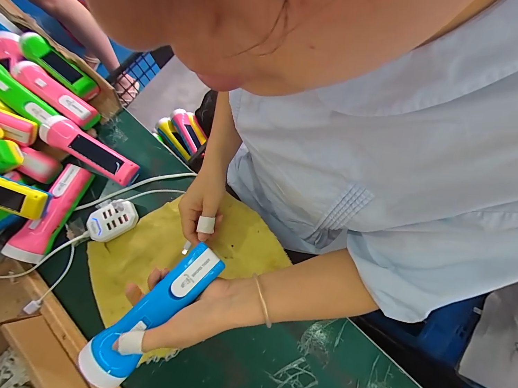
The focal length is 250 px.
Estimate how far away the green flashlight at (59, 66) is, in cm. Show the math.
Endpoints: (21, 36), (93, 97)
Actual size ≈ 18.3 cm
Size in the image = √((93 − 21)² + (97 − 36)²) = 94 px
Depth = focal length × actual size ÷ size in the image = 250 × 18.3 ÷ 94 = 48.7 cm
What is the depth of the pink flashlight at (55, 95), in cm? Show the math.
Endpoints: (15, 63), (96, 123)
Actual size ≈ 18.6 cm
Size in the image = √((96 − 15)² + (123 − 63)²) = 101 px
Depth = focal length × actual size ÷ size in the image = 250 × 18.6 ÷ 101 = 46.0 cm
